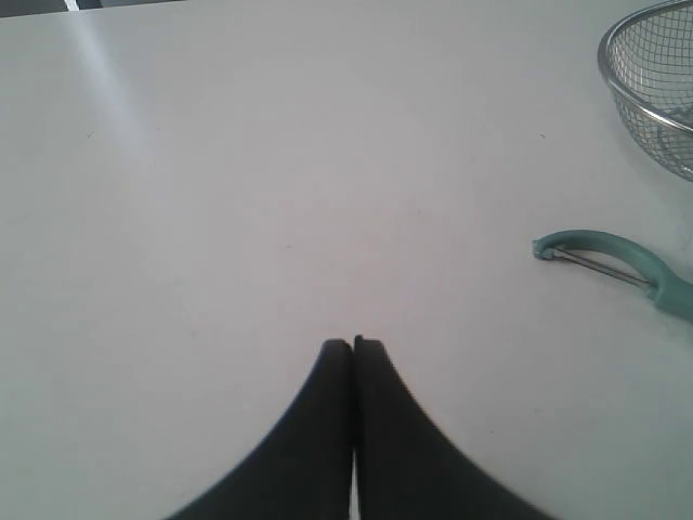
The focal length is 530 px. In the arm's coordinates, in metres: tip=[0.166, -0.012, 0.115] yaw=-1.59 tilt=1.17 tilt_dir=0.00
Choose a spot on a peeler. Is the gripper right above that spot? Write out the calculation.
Peeler: pixel (669, 291)
Going straight down, the gripper lands: below the picture
Error right in the picture ≈ 0.162 m
Error up in the picture ≈ 0.118 m
Picture right, in the arm's axes = (cos(yaw), sin(yaw)) = (cos(-1.59), sin(-1.59)) = (-0.019, -1.000)
Picture up, in the arm's axes = (-sin(yaw), cos(yaw)) = (1.000, -0.019)
Move = error right × picture right + error up × picture up = 0.162 × (-0.019, -1.000) + 0.118 × (1.000, -0.019) = (0.115, -0.164) m
New position = tip + move = (0.166, -0.012) + (0.115, -0.164) = (0.281, -0.176) m
Distance to move = √(0.115² + (-0.164)²) = 0.200 m
Lined up (within 0.02 m)? 0.200 ≥ 0.02, so no
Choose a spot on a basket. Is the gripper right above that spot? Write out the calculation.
Basket: pixel (645, 51)
Going straight down, the gripper lands: below the picture
Error right in the picture ≈ 0.215 m
Error up in the picture ≈ 0.312 m
Picture right, in the arm's axes = (cos(yaw), sin(yaw)) = (cos(-1.59), sin(-1.59)) = (-0.019, -1.000)
Picture up, in the arm's axes = (-sin(yaw), cos(yaw)) = (1.000, -0.019)
Move = error right × picture right + error up × picture up = 0.215 × (-0.019, -1.000) + 0.312 × (1.000, -0.019) = (0.308, -0.221) m
New position = tip + move = (0.166, -0.012) + (0.308, -0.221) = (0.474, -0.233) m
Distance to move = √(0.308² + (-0.221)²) = 0.379 m
Lined up (within 0.02 m)? 0.379 ≥ 0.02, so no
